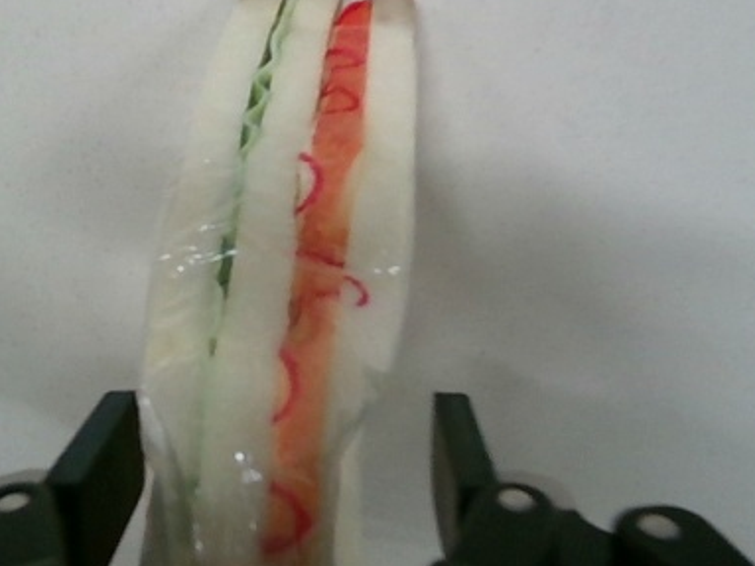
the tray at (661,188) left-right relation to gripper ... right
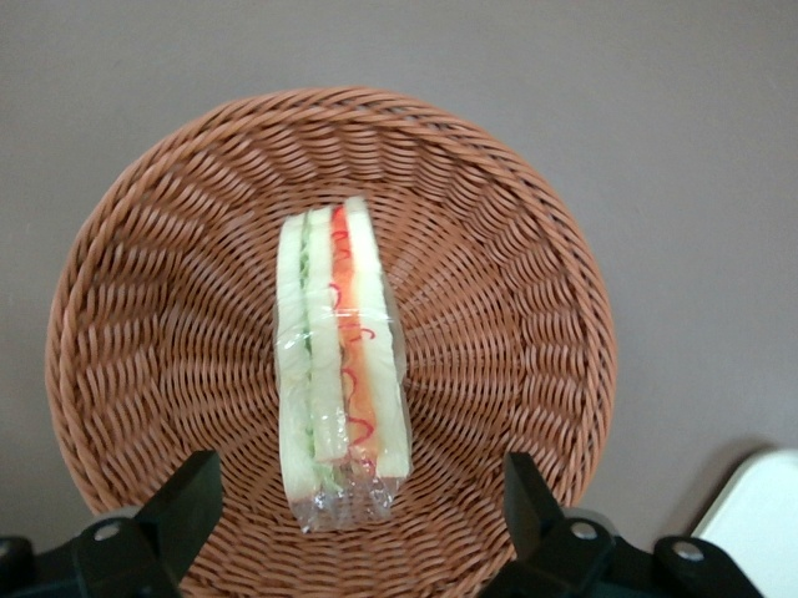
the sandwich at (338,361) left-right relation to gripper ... left
